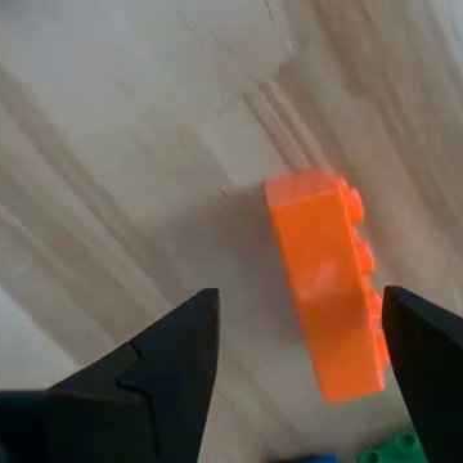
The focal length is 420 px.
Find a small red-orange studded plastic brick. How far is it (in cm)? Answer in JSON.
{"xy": [317, 210], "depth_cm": 10.3}
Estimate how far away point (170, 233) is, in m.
0.137
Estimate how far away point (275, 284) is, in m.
0.145
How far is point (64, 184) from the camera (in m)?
0.130
